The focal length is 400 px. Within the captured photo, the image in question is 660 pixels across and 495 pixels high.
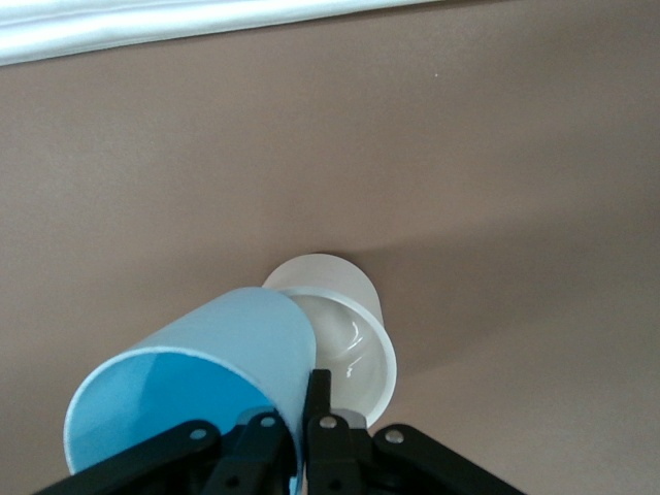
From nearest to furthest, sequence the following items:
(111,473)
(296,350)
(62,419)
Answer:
(111,473) → (296,350) → (62,419)

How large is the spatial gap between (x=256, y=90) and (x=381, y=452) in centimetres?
22.2

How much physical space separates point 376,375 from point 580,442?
0.655 ft

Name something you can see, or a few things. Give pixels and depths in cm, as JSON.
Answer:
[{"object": "white mug", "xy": [340, 334], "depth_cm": 26.9}, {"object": "blue cup", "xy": [195, 388], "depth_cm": 17.4}]

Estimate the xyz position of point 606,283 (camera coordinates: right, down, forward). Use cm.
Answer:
(18.5, 2.1, 26.8)

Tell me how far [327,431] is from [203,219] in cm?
19.9

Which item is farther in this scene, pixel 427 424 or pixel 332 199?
pixel 427 424

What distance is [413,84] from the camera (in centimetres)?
24.5

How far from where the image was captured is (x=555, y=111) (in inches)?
9.58

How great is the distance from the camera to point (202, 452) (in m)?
0.105

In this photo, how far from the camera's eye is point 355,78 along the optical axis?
247 mm

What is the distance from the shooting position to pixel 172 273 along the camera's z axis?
28.8 cm

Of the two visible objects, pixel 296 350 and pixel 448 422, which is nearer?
pixel 296 350

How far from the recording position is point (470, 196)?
0.852 ft

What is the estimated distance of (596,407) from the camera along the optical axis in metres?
0.291

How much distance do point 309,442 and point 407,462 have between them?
0.026 m

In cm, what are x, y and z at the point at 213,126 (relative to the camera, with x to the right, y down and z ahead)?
(-7.8, -8.2, 26.0)

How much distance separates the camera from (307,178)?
0.264m
